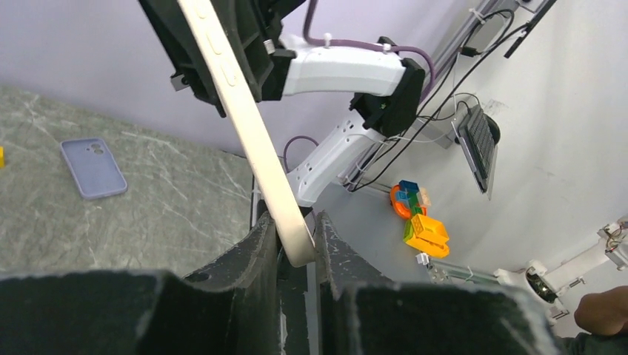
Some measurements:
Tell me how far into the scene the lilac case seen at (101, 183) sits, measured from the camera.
The lilac case seen at (101, 183) sits about 60.1 centimeters away.
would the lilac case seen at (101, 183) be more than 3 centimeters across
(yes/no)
yes
